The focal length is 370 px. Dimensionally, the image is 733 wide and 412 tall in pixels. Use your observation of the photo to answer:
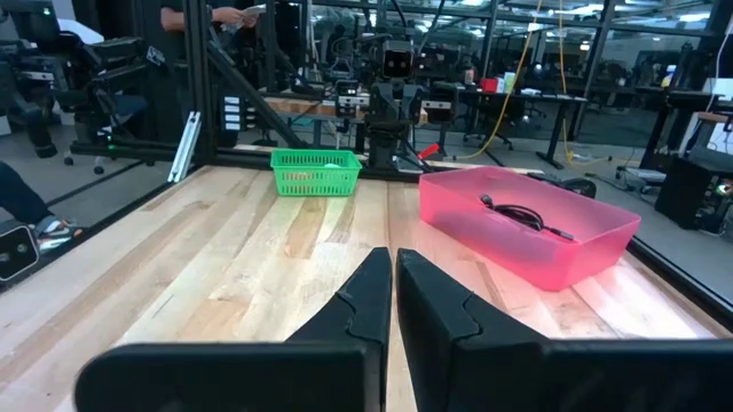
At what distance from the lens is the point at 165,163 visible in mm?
778

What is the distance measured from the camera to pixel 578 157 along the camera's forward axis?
4.33m

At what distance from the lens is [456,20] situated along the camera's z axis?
418.3 centimetres

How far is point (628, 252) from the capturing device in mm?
534

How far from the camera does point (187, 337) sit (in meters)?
0.32

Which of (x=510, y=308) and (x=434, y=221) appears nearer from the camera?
(x=510, y=308)

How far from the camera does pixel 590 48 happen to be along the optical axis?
425.8 centimetres

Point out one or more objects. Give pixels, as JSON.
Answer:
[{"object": "black coiled cable", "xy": [517, 214]}]

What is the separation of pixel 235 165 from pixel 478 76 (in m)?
3.97

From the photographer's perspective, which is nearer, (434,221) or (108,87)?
(434,221)

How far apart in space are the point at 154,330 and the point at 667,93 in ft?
14.15

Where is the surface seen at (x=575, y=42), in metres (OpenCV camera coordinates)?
(2.419, -1.830, 4.237)

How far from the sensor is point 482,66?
4.22 meters

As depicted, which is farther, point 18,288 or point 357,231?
point 357,231

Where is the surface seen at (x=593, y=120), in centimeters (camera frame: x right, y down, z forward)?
(276.8, -98.4, 446.6)

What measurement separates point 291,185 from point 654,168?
13.662 feet

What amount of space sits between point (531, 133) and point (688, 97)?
5.290 ft

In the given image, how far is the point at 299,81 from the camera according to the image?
6.880 feet
